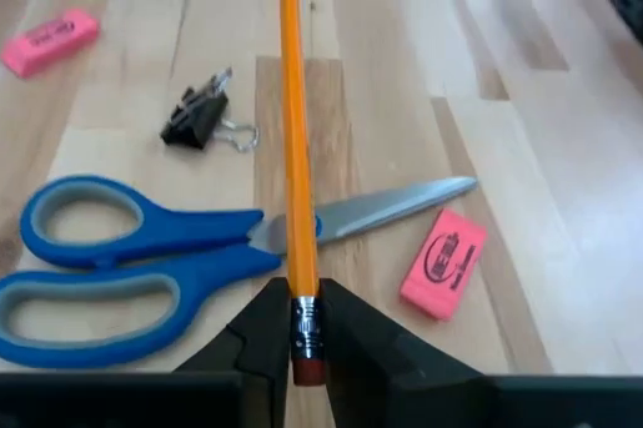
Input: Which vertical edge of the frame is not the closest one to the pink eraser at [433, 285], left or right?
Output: Left
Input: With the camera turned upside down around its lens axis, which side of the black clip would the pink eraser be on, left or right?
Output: Left
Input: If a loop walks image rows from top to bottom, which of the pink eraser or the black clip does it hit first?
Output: The black clip
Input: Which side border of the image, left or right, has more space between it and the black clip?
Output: Right
